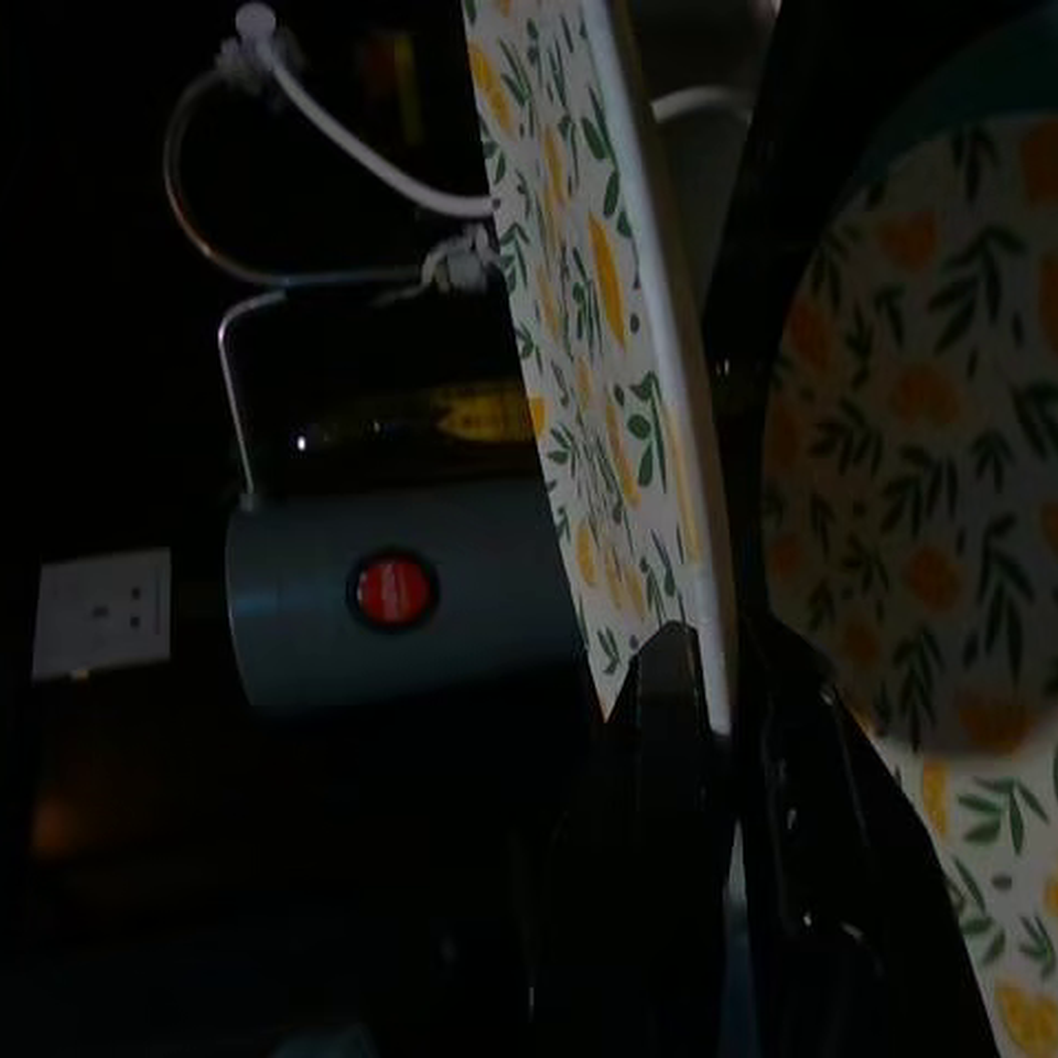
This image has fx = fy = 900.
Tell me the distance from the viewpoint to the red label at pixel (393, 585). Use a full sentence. The red label at pixel (393, 585) sits 46.6cm from the camera.
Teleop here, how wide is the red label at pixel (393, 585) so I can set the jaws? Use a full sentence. The width across the red label at pixel (393, 585) works out to 3.8cm.
